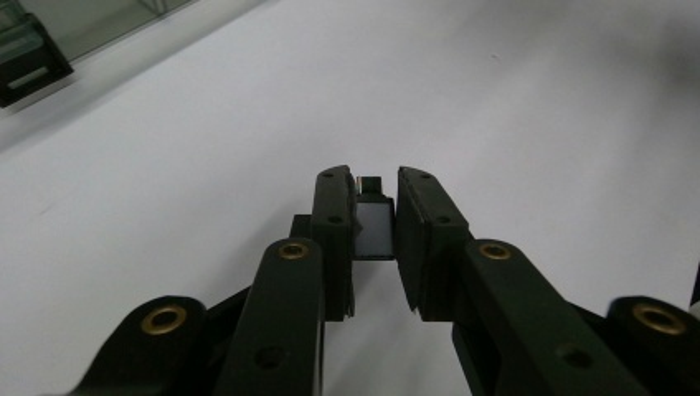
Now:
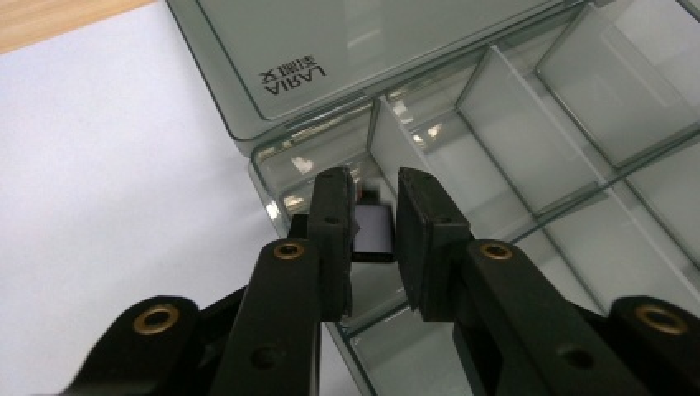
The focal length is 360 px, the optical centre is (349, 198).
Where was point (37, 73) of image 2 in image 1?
out of view
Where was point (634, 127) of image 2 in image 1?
out of view
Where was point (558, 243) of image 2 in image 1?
out of view
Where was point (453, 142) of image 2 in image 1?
out of view
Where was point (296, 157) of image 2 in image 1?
out of view
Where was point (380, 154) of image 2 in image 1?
out of view
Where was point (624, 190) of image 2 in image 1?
out of view
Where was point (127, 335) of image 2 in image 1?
on the gripper
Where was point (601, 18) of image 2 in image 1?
out of view
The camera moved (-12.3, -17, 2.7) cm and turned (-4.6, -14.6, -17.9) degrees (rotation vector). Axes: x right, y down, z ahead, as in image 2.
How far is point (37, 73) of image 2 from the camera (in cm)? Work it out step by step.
Match in image 1: out of view, so can't triangulate
Depth ≈ 16.7 cm
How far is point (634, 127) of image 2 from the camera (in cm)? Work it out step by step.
Match in image 1: out of view, so can't triangulate
Depth ≈ 14.7 cm
